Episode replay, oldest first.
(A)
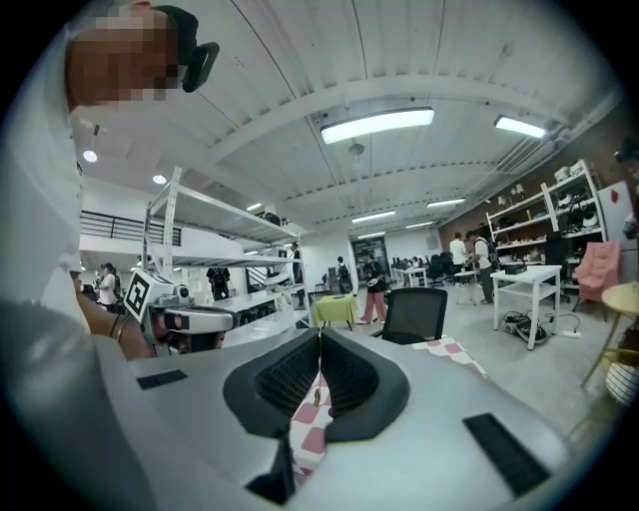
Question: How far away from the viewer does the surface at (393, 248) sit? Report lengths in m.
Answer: About 5.39 m.

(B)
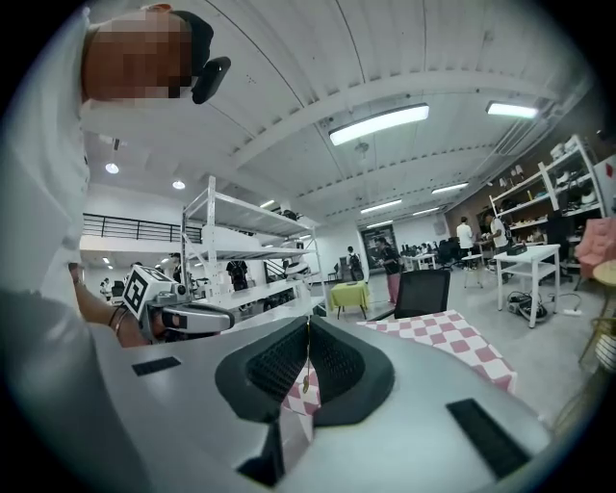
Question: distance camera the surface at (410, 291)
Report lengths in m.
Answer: About 1.07 m.

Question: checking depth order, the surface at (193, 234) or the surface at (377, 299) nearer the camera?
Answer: The surface at (377, 299).

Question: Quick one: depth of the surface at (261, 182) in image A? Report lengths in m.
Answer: About 2.46 m.

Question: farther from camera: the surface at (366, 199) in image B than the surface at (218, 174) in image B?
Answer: Yes.

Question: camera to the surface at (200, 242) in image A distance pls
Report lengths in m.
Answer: About 4.65 m.

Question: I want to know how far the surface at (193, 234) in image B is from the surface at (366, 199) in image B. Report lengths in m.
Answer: About 7.81 m.

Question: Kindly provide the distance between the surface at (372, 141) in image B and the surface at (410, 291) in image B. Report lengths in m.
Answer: About 2.24 m.

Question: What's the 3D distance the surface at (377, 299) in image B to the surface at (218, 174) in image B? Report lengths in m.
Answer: About 4.17 m.

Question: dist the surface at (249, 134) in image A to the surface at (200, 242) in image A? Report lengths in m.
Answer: About 4.99 m.

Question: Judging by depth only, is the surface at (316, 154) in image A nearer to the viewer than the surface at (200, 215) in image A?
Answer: No.

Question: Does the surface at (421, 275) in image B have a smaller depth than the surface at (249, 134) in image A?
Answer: Yes.

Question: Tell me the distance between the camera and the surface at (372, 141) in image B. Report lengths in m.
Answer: About 1.93 m.

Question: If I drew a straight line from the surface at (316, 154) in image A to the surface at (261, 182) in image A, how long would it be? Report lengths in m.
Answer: About 1.11 m.

